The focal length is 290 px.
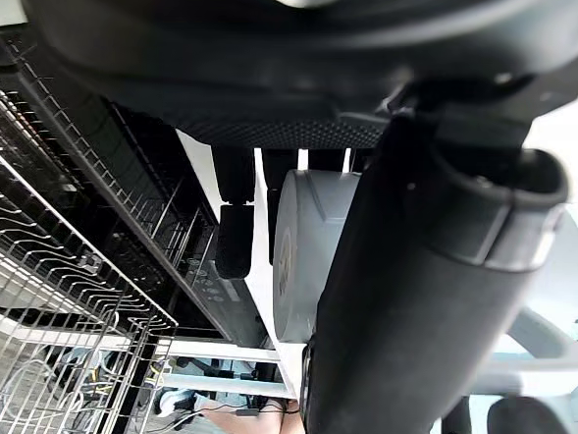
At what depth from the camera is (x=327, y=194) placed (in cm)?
10.1

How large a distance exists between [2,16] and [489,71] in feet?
0.790

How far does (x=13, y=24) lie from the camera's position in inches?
6.72

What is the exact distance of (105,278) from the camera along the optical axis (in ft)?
1.418

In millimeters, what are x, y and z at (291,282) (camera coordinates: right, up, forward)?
(1, -21, 94)

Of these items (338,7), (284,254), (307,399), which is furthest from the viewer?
(284,254)

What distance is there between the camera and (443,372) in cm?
5.2

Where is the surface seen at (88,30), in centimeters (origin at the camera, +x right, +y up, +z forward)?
(-2.8, 2.6, 4.3)

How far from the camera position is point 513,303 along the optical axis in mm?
45

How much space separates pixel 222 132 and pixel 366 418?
0.080m

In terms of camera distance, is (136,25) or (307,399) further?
(307,399)

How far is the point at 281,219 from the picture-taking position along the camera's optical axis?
0.412 ft

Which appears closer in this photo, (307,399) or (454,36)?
(454,36)

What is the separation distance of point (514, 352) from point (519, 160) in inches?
3.46

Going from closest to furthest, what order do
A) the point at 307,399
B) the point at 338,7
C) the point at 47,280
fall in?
the point at 338,7
the point at 307,399
the point at 47,280

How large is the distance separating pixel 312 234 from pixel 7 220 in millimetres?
388

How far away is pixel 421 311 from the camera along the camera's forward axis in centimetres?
4.7

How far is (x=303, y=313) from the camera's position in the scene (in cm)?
9.0

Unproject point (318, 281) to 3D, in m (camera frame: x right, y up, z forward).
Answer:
(0.009, -0.020, 0.088)

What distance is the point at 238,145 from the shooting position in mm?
92
